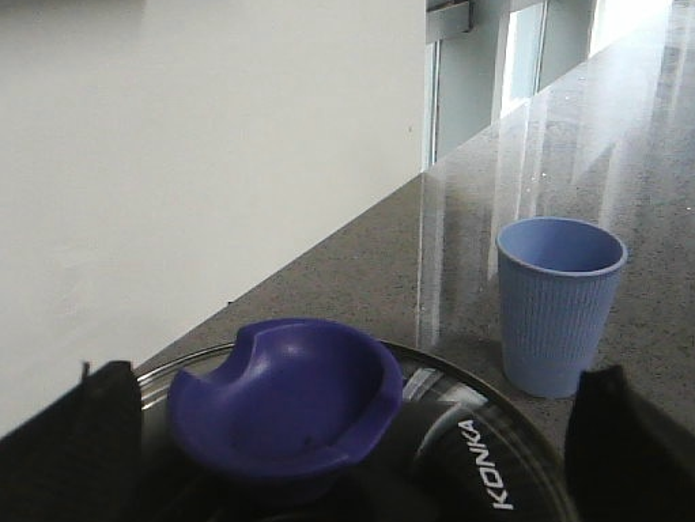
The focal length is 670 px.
What's the as-the-crow-flies distance from the spot at pixel x=284, y=400 to the light blue ribbed cup at pixel x=556, y=303? (in millimeters) Answer in JSON. -> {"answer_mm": 284}
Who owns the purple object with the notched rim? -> I can't tell from the photo who owns the purple object.
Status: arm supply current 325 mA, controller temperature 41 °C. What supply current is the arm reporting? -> The arm is reporting a supply current of 325 mA.
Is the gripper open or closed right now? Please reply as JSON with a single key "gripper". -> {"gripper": "open"}
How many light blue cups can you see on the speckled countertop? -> There is one light blue cup on the countertop.
Can you tell how far the surface at x=556, y=123 is from the camera? (in millimeters) Answer in JSON. -> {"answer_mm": 1010}
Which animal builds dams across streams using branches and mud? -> The beaver
For my depth test, please say which of the light blue ribbed cup at pixel x=556, y=303 and the spot at pixel x=284, y=400 is the farther object. Answer in JSON. -> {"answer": "light blue ribbed cup"}
